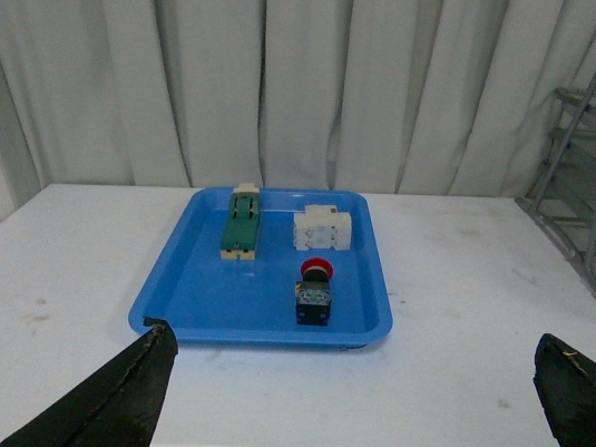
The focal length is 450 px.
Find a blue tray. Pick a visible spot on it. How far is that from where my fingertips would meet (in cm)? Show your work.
Where the fingertips would meet: at (346, 330), depth ≈ 10.2 cm
Blue tray: at (208, 295), depth ≈ 51.5 cm
Forward = object depth − fingertip depth = 51.5 − 10.2 = 41.3 cm
Right of the fingertips ≈ -12.3 cm
Down from the fingertips ≈ 4.8 cm
Total distance = √(forward² + right² + down²) = √(41.3² + (-12.3)² + 4.8²) = 43.4 cm
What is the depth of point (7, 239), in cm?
61.2
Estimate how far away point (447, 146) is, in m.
0.698
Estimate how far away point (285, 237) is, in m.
0.626
